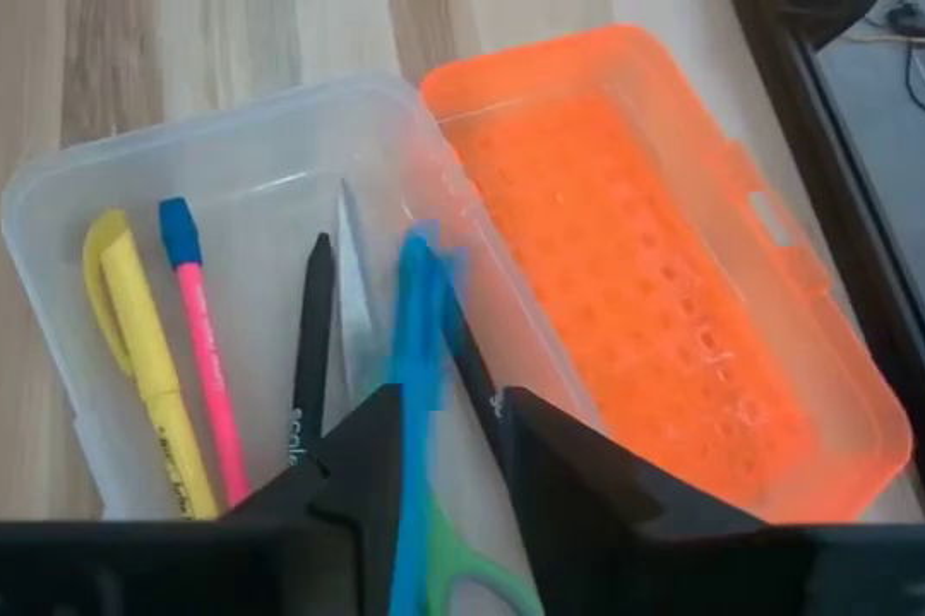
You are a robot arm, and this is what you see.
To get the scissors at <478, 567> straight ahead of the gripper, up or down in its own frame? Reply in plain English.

In the end effector's frame, pointing straight at the scissors at <478, 567> requires the gripper to move down.

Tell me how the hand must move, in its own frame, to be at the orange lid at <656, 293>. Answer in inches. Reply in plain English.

Shift 3.9 in to the right, 0.9 in down and 5.3 in forward.

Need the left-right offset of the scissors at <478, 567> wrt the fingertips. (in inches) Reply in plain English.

Something like 0.5 in to the right.

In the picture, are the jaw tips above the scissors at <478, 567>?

Yes.

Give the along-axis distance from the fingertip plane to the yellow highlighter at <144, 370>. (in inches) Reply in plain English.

Roughly 2.1 in ahead of the tips.

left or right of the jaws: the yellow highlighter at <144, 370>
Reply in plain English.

Looks like left.

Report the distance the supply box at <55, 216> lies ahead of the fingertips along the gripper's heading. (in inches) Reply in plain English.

Roughly 2.4 in ahead of the tips.

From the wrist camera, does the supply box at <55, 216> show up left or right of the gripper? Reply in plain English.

Left for the supply box at <55, 216>.

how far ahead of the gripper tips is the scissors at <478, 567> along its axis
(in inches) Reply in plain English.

Still 1.5 in.

